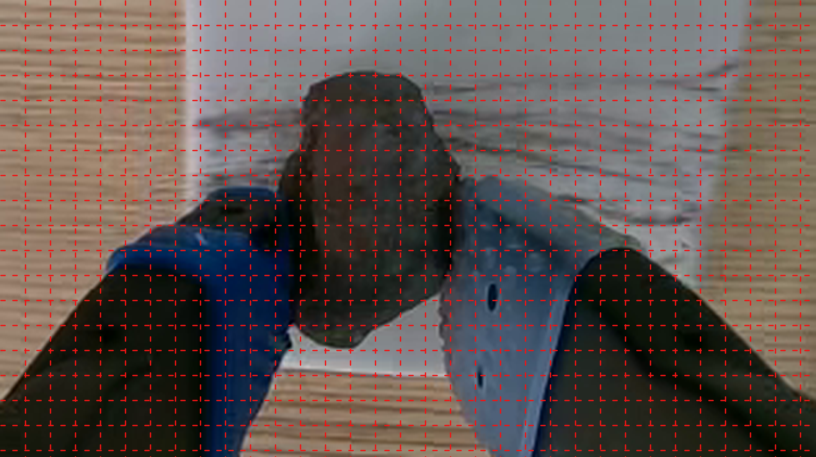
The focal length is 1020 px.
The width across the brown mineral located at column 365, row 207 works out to 2.1 centimetres.
